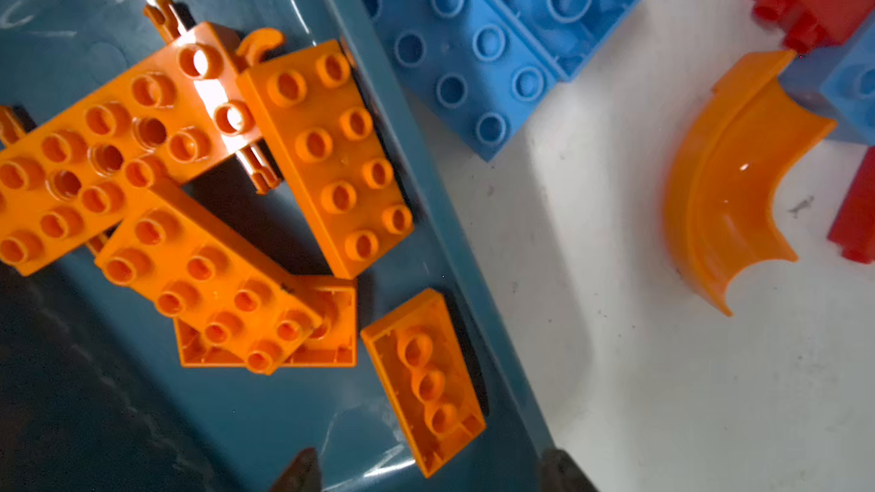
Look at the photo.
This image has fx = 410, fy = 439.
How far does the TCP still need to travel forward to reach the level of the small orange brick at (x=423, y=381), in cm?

4.4 cm

